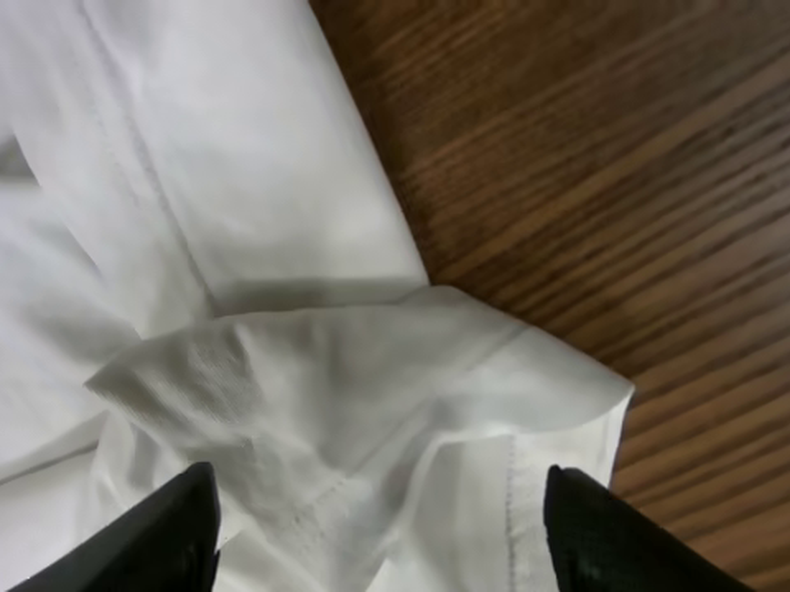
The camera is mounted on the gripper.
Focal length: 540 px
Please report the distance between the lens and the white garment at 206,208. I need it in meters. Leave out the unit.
0.119
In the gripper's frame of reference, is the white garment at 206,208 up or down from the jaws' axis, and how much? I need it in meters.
up 0.039
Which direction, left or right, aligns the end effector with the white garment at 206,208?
left
